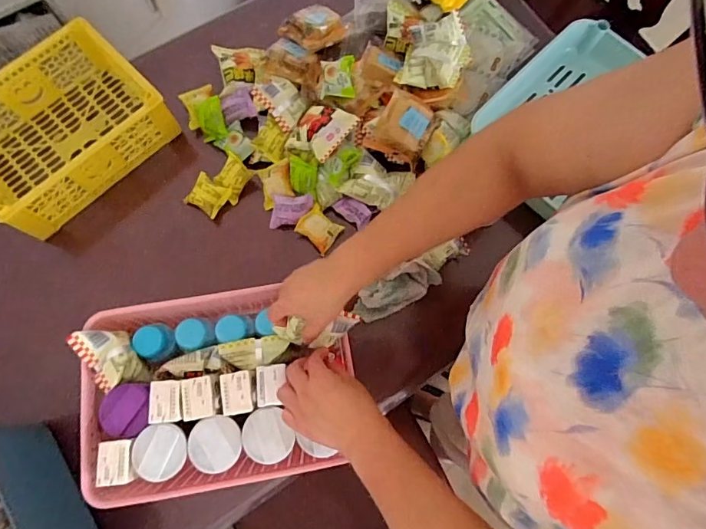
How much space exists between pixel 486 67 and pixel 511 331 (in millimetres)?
595

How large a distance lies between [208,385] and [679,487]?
49.0 centimetres

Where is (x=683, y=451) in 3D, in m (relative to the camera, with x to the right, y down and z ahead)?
(0.159, 0.089, 0.225)

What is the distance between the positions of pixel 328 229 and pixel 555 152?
40.1 cm

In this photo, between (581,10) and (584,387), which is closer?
(584,387)

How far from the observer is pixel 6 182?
74.0 centimetres

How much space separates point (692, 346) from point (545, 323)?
0.102 metres

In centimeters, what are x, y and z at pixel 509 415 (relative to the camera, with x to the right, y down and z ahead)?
(11.3, 10.8, 33.4)

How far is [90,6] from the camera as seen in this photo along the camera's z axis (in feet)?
4.021

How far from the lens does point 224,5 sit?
1378mm

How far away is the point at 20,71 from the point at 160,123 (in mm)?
227

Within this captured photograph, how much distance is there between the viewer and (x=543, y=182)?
420 millimetres

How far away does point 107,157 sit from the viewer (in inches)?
28.06

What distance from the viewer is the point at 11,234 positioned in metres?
0.696

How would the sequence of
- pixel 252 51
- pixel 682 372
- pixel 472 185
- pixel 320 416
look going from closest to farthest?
pixel 682 372, pixel 472 185, pixel 320 416, pixel 252 51

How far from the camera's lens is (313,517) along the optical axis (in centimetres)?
95.9

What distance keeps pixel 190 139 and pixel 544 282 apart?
2.222 ft

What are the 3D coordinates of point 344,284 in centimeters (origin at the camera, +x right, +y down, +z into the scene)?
(-0.9, 2.1, 50.3)

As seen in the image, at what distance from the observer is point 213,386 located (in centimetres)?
59.6

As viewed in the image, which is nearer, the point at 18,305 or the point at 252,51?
the point at 18,305

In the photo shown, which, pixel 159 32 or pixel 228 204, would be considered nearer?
pixel 228 204

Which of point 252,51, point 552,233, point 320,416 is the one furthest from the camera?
point 252,51

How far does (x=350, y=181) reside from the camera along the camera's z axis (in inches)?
28.21
